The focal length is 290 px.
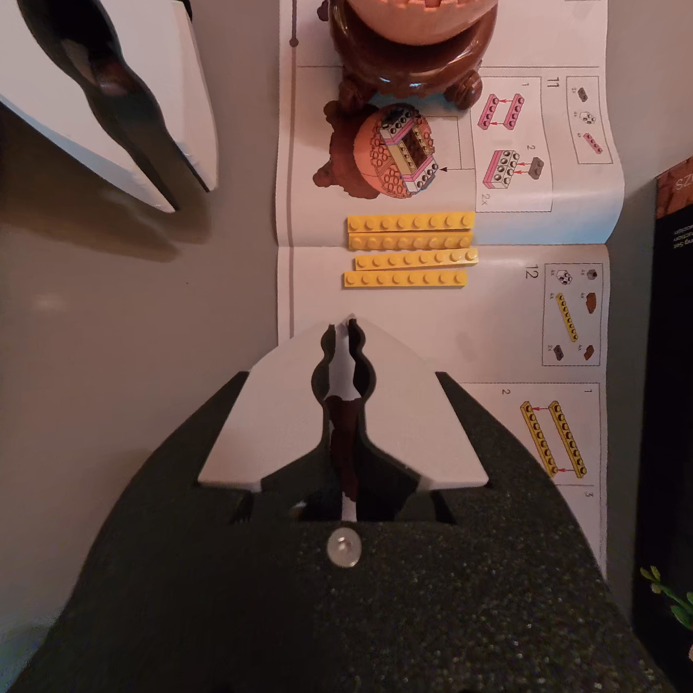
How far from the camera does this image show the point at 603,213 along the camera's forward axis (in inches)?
5.85

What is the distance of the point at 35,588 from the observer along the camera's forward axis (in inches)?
6.24

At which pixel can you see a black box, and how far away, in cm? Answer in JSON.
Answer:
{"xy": [675, 337], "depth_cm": 14.3}

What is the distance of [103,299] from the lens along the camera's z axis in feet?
0.524

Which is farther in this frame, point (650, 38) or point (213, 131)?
point (650, 38)

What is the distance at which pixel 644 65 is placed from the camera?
15.6 centimetres

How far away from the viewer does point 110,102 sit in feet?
0.525

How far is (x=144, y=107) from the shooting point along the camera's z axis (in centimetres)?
16.0

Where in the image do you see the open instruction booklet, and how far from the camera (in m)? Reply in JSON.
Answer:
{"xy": [412, 330], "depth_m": 0.157}

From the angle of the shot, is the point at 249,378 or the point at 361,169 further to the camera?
the point at 361,169

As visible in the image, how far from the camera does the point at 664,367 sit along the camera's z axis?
14.7cm

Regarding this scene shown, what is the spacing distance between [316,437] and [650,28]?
0.272 meters

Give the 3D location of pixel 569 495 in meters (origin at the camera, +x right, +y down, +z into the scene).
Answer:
(0.120, 0.080, 0.156)

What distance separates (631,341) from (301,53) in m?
0.237

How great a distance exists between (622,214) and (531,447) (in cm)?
13.5

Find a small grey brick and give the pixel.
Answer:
[342, 332]

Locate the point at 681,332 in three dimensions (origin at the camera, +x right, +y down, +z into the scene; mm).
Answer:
(161, -7, 140)

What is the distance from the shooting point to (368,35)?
0.432 feet

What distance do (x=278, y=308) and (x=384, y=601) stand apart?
136mm

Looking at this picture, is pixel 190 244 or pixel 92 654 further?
pixel 190 244
